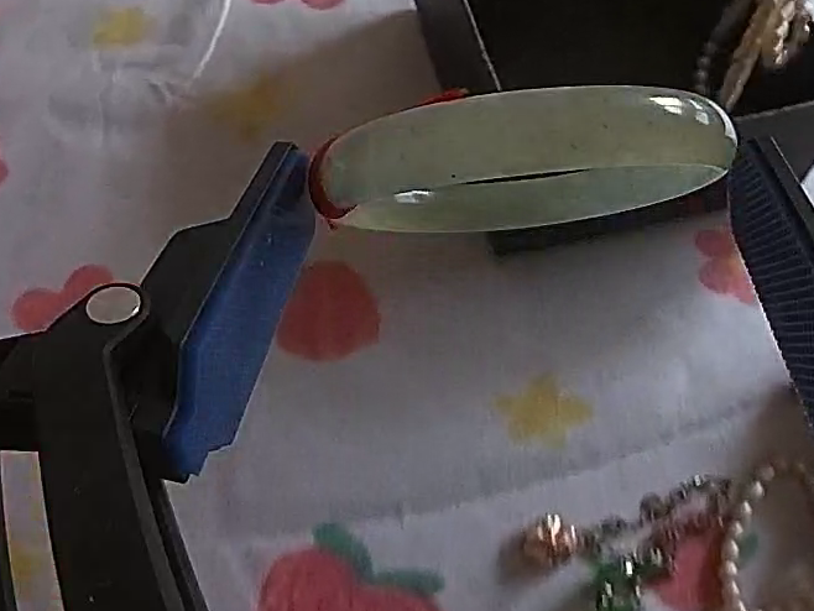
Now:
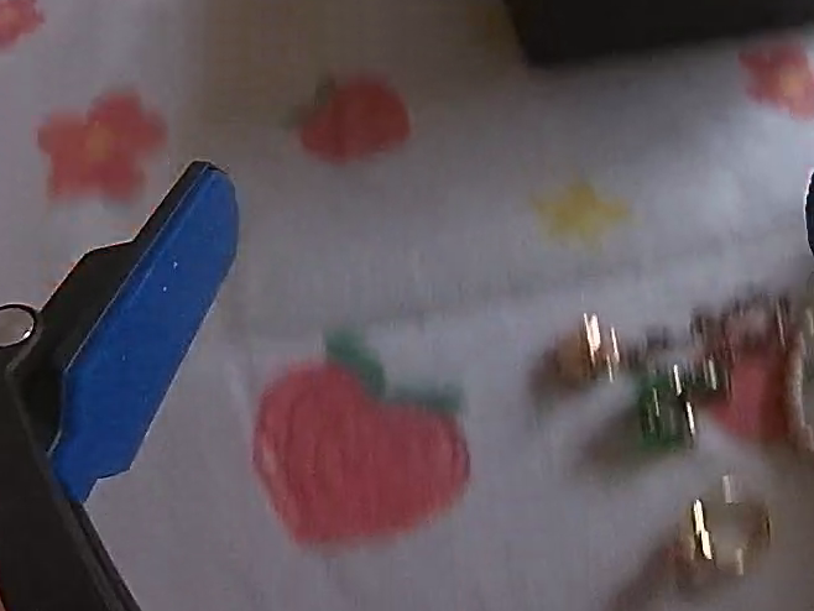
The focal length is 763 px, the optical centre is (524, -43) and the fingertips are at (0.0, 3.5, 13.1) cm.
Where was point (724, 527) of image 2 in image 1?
out of view
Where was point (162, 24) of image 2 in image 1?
[126, 188]
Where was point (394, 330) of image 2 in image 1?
[376, 523]
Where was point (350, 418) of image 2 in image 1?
[342, 597]
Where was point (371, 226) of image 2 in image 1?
[349, 426]
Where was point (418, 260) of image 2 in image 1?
[395, 458]
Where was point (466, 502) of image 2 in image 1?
out of view
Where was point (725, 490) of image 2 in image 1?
out of view
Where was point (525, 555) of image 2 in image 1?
out of view
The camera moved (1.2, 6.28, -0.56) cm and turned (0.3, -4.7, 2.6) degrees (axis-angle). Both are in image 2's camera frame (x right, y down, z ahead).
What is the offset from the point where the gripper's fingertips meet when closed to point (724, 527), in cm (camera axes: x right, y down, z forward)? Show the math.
In image 1: out of view, so can't triangulate
Depth by eye ≈ 13.0 cm
Right of the camera ≈ 4.4 cm
Down from the camera ≈ 12.7 cm
Offset = (right, down, depth) - fingertips = (4.4, 12.7, 13.0) - (0.0, 3.5, 13.1) = (4.4, 9.2, -0.1) cm
Between the fingers? no
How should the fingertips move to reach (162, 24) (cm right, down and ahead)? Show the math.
In image 1: (126, 188)
Lens distortion: too large to triangulate
Depth by eye ≈ 24.2 cm
Right of the camera ≈ -12.5 cm
Down from the camera ≈ 2.3 cm
Offset = (right, down, depth) - fingertips = (-12.5, 2.3, 24.2) - (0.0, 3.5, 13.1) = (-12.5, -1.2, 11.1) cm
Between the fingers? no
